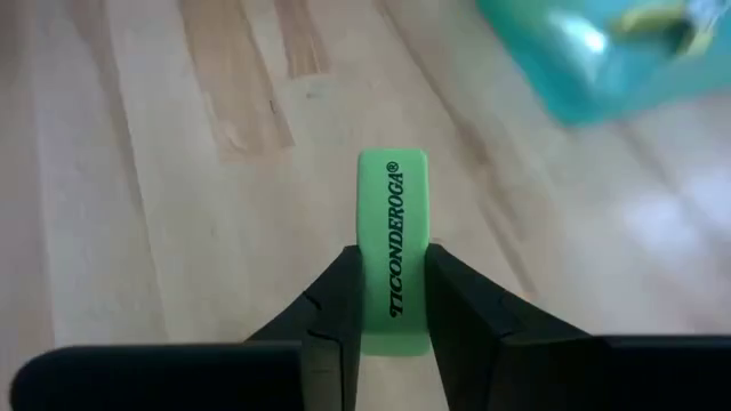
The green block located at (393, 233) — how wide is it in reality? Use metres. 0.018 metres
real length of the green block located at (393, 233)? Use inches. 2.3 inches
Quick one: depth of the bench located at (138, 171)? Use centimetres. 20.4 centimetres
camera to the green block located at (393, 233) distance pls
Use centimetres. 10.5 centimetres
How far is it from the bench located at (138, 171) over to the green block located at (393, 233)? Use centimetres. 16.7 centimetres
